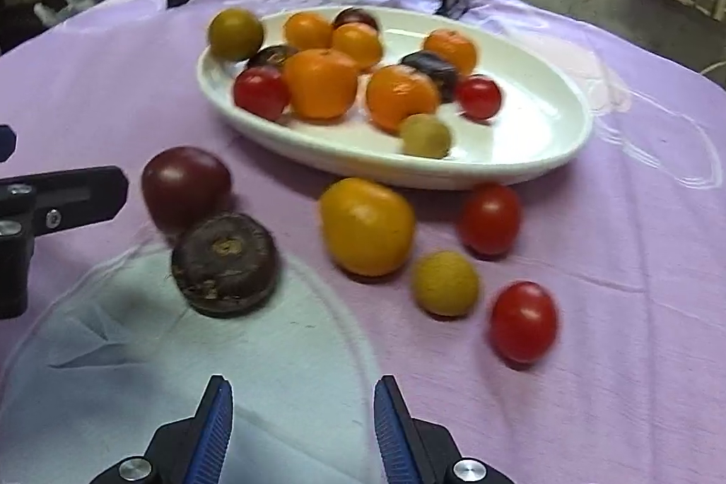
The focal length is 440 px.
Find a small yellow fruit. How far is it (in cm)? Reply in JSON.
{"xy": [445, 279], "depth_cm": 15.8}
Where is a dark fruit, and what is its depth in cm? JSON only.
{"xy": [186, 184], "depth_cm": 17.2}
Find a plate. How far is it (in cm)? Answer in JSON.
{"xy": [543, 123], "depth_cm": 24.8}
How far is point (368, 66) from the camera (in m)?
0.289
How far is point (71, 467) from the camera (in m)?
0.128
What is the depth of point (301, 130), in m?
0.238
